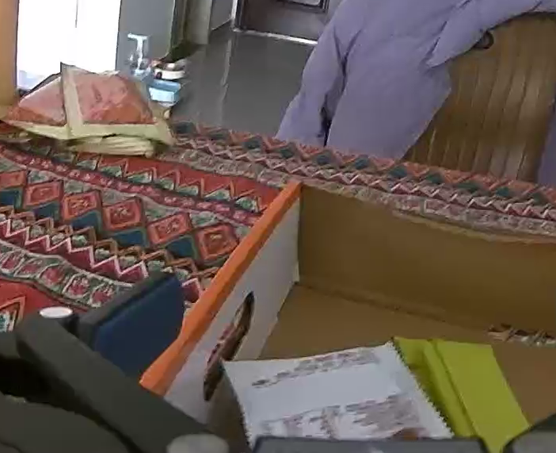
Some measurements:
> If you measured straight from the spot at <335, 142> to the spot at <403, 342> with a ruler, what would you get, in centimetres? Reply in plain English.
Straight-line distance, the spot at <335, 142> to the spot at <403, 342>: 86.0 centimetres.
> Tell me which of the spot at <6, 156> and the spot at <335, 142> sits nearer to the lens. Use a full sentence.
Between the spot at <6, 156> and the spot at <335, 142>, the one more in the foreground is the spot at <6, 156>.
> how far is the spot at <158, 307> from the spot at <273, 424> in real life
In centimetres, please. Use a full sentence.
The 3D distance between the spot at <273, 424> and the spot at <158, 307> comes to 11.7 centimetres.
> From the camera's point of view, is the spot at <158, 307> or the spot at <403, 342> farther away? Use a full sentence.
From the camera's viewpoint, the farther of the spot at <403, 342> and the spot at <158, 307> is the spot at <403, 342>.
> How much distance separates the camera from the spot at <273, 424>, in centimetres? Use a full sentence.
In camera coordinates, the spot at <273, 424> has a depth of 22.6 centimetres.
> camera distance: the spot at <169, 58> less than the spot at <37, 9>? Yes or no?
no
